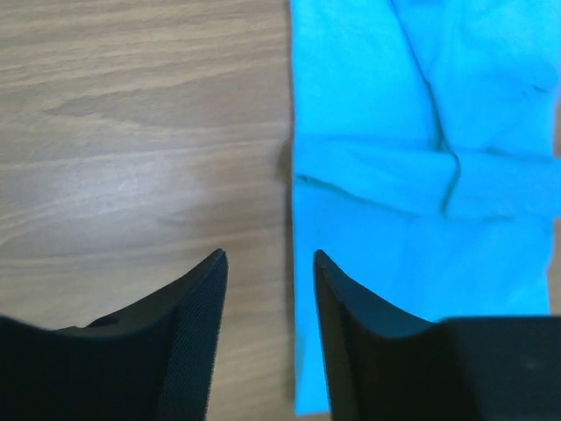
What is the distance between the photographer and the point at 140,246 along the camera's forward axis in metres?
0.212

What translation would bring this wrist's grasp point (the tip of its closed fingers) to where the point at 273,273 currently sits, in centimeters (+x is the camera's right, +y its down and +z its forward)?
(0.1, 2.0, 7.9)

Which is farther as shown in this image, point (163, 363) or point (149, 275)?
point (149, 275)

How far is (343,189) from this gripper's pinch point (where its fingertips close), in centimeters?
9.0

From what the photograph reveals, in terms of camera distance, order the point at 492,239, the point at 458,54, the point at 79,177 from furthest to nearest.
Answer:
the point at 492,239 > the point at 458,54 > the point at 79,177

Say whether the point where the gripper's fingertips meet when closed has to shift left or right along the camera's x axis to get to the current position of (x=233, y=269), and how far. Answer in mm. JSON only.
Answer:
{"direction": "left", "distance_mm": 26}

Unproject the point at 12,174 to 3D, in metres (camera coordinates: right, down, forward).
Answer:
(-0.156, -0.023, 0.196)

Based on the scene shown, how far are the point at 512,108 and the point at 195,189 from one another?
22.7 cm

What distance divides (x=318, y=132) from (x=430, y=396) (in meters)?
0.203

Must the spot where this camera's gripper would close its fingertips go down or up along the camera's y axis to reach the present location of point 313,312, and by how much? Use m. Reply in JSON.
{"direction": "down", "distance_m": 0.047}

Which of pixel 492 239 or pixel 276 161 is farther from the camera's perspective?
pixel 492 239

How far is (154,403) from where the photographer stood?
65 mm

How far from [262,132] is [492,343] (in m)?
0.199

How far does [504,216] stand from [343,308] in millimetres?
219

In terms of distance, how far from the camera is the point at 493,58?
233 mm

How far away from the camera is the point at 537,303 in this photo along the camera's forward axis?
26.0 cm

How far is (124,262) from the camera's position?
211 mm

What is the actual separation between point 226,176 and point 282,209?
1.63 inches

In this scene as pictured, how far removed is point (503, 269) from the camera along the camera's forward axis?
0.253m

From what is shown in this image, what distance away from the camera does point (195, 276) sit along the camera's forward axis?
0.362 ft

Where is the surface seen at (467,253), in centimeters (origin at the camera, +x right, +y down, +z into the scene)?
(13.4, 2.8, 24.8)

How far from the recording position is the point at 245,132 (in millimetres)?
216

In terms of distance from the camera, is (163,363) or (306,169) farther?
(306,169)

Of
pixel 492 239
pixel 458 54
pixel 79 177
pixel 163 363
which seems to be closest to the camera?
pixel 163 363

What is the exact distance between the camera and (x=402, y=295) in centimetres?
24.2

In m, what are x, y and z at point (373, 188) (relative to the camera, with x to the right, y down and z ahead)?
(0.058, -0.017, 0.220)
